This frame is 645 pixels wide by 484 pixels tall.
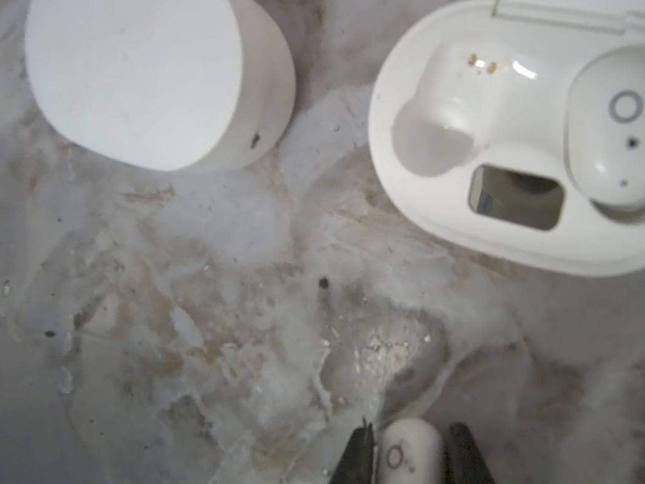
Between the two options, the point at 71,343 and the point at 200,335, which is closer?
the point at 200,335

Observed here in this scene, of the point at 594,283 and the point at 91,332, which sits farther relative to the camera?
the point at 91,332

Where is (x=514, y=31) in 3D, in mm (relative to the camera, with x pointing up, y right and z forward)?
(33, 32, 64)

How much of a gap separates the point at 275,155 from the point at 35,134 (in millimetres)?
86

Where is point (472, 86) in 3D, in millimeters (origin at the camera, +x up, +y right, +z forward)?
(26, 26, 68)

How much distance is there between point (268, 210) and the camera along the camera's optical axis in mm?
112

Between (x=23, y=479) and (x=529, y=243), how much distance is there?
0.620 ft

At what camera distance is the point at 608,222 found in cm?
6.0

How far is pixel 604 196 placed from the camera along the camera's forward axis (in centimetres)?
5.8

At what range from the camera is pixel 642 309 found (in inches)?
2.88

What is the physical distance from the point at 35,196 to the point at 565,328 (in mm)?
160

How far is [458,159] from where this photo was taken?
7.1cm

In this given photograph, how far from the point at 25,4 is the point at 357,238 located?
0.126m

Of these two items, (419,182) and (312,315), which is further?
(312,315)

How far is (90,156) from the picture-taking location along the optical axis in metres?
0.140

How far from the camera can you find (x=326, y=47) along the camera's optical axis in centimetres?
9.9

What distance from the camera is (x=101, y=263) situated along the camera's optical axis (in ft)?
0.470
